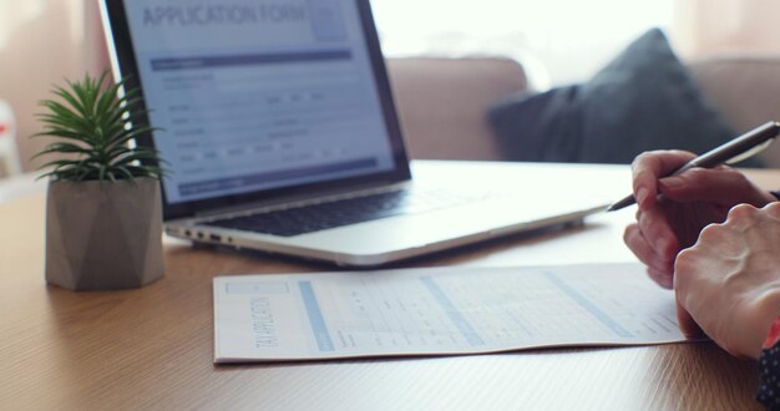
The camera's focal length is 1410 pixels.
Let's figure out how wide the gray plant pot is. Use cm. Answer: About 8 cm, judging by the image.
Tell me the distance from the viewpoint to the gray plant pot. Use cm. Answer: It's about 91 cm away.
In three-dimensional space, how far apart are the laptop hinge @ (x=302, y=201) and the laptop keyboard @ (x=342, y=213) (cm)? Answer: I'd say 7 cm.
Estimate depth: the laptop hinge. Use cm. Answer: The camera is 113 cm from the laptop hinge.
